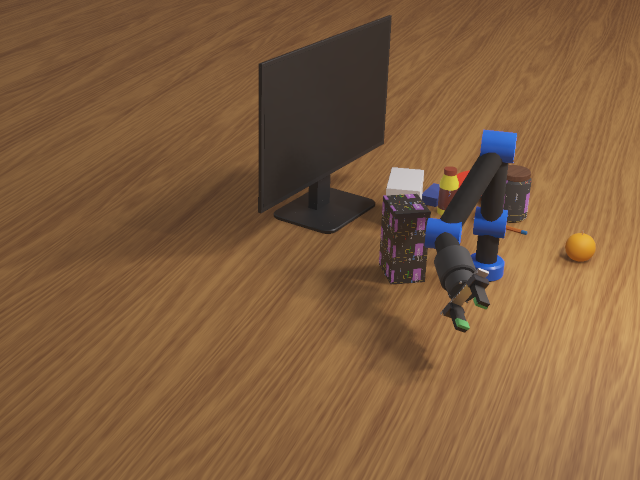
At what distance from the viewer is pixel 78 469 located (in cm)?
150.6

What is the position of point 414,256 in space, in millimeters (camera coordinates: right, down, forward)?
(193, 34, 2040)

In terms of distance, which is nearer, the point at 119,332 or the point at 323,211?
the point at 119,332

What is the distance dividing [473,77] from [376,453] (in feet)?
6.865

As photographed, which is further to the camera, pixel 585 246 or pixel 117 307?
pixel 585 246

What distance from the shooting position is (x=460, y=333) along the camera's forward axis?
6.211 ft

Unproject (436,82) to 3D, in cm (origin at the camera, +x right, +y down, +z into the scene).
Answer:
(38.9, -52.6, 334.1)

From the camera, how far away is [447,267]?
182.1cm

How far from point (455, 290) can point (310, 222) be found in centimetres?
57.5

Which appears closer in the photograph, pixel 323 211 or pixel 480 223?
pixel 480 223

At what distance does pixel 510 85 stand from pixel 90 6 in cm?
185.0

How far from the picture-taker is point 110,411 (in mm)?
1639

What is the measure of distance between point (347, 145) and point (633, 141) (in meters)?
0.977

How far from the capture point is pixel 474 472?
5.009ft

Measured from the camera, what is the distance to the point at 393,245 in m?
2.018

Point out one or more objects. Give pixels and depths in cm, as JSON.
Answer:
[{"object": "bottle", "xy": [447, 188], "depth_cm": 234.1}, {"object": "jar", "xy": [517, 193], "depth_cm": 231.0}]

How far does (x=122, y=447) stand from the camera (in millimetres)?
1556

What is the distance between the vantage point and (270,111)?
81.21 inches
